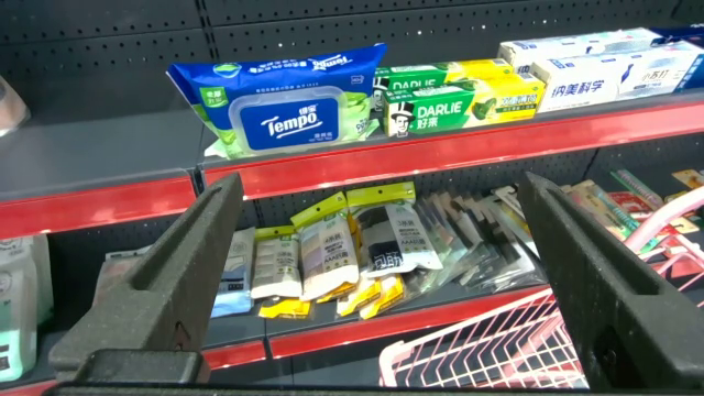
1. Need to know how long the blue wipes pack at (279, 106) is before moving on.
179 mm
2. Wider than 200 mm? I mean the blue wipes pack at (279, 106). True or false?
false
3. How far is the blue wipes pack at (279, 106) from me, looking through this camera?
364 mm
